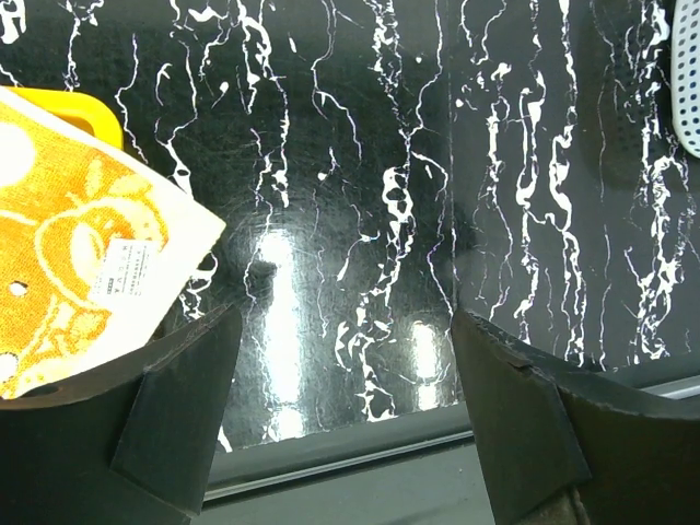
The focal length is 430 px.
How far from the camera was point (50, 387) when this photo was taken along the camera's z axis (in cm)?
7.7

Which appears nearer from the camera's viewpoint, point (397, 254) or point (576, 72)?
point (397, 254)

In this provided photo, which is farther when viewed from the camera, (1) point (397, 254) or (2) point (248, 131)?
(1) point (397, 254)

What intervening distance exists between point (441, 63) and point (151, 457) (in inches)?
13.83

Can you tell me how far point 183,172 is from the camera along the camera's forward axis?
0.285m

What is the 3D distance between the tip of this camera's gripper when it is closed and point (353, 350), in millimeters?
192

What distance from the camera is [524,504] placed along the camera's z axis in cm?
8.8

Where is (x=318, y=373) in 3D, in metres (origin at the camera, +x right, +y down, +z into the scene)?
(-0.025, 0.082, 0.327)

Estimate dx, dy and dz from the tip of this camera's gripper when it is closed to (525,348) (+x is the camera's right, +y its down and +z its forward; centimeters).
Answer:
(4.6, 0.1, -4.2)

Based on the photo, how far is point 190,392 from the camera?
10.4cm

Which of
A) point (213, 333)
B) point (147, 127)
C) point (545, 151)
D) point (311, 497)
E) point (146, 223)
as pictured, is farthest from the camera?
point (545, 151)

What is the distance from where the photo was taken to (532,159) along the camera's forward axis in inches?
15.12

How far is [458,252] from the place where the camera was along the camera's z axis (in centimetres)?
36.3

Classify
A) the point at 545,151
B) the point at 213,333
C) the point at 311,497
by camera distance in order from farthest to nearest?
1. the point at 545,151
2. the point at 311,497
3. the point at 213,333

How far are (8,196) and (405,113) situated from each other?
10.36 inches

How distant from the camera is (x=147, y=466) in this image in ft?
0.273

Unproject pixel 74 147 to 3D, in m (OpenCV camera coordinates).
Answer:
(-0.133, -0.058, 0.203)

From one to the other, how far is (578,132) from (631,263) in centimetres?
14.8

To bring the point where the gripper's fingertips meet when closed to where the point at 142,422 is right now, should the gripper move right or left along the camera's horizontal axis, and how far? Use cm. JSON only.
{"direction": "left", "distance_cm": 3.8}

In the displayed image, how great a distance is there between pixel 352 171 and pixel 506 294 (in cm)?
17.9

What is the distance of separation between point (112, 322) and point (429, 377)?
0.246m

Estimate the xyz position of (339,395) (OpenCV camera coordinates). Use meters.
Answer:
(-0.009, 0.101, 0.334)

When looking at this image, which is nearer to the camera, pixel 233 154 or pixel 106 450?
pixel 106 450

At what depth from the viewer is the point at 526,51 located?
37.5 centimetres

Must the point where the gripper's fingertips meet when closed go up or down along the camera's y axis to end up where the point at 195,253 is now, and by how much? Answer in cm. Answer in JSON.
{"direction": "up", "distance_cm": 2.7}

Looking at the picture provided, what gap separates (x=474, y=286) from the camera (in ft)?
1.215

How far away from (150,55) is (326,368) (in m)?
0.249
